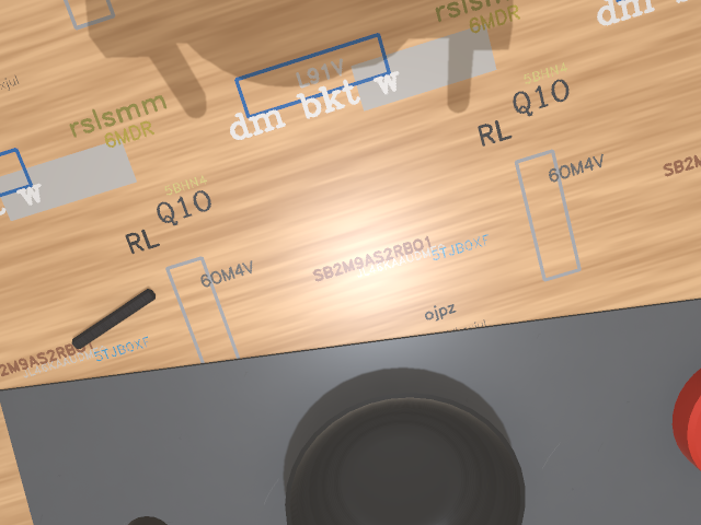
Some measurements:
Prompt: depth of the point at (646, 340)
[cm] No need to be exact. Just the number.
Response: 37

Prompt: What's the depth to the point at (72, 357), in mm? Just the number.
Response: 371

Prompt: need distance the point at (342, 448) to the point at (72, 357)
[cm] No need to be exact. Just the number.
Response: 18

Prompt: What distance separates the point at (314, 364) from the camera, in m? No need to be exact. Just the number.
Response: 0.37

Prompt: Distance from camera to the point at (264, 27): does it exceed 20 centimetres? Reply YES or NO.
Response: YES.

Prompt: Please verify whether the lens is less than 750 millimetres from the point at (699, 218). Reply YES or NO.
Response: YES.

